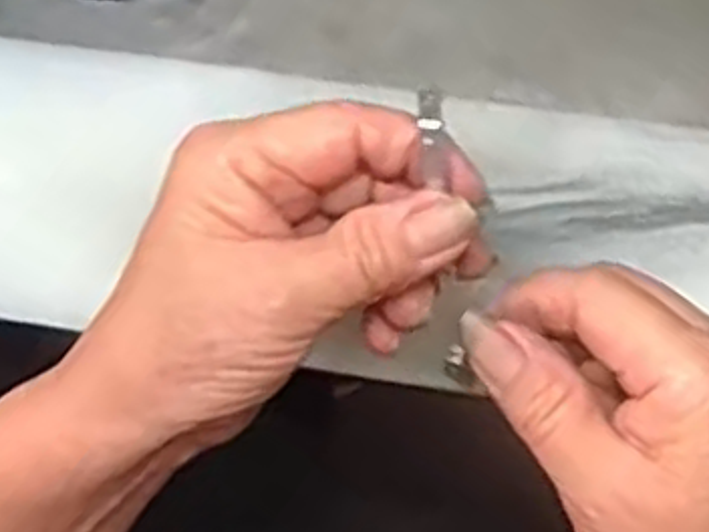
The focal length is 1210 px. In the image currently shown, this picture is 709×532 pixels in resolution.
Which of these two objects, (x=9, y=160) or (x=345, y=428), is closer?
(x=9, y=160)

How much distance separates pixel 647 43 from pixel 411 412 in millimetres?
378

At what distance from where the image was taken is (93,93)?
40.6cm

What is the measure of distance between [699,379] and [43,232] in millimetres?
224

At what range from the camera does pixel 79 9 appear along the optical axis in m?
0.423

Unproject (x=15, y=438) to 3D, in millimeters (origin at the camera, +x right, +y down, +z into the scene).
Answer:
(-84, 43, 316)

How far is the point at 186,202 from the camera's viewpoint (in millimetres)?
299

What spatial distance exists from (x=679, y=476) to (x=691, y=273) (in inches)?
4.21

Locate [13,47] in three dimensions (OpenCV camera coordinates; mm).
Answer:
(-113, -73, 412)

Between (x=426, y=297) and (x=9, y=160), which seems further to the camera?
(x=9, y=160)

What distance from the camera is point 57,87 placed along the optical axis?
409mm

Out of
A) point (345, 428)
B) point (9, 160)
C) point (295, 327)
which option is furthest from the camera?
point (345, 428)

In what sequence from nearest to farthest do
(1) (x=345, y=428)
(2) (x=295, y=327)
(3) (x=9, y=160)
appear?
(2) (x=295, y=327) → (3) (x=9, y=160) → (1) (x=345, y=428)

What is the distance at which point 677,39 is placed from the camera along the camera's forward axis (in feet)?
1.327

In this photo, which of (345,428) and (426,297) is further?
(345,428)

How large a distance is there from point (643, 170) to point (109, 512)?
7.50 inches

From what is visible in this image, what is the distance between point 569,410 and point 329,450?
17.74 inches

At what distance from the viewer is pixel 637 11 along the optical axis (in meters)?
0.406

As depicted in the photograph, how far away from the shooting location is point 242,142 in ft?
0.981

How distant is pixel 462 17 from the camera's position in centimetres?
41.0

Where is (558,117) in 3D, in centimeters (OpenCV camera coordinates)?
(6.7, -4.8, 39.0)

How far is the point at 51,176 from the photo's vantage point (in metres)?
0.407

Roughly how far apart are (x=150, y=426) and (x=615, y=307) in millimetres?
118
